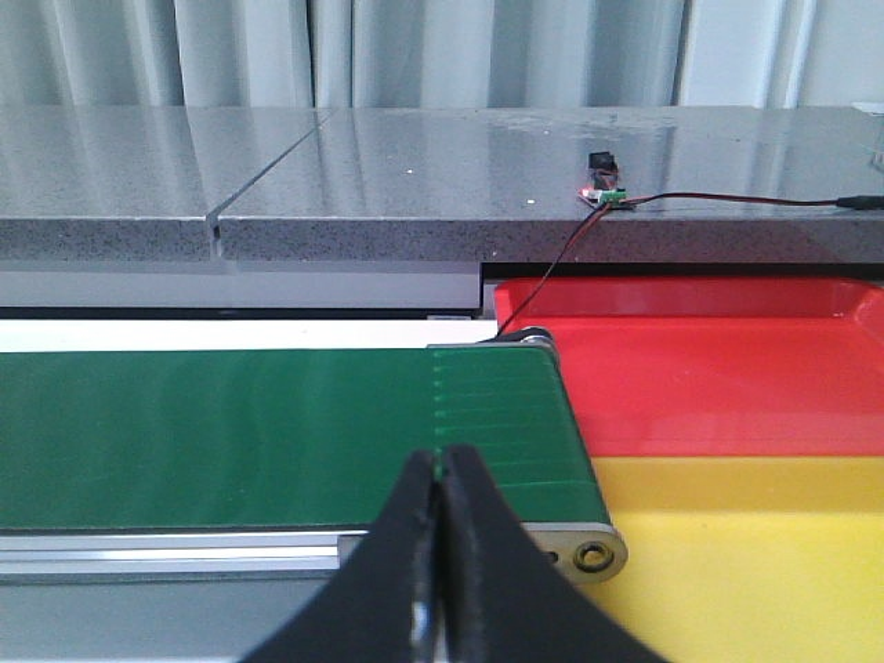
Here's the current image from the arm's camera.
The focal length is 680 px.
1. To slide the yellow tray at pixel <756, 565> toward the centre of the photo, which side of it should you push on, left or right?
right
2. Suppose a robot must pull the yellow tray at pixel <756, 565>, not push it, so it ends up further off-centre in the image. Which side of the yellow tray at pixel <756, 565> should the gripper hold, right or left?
right
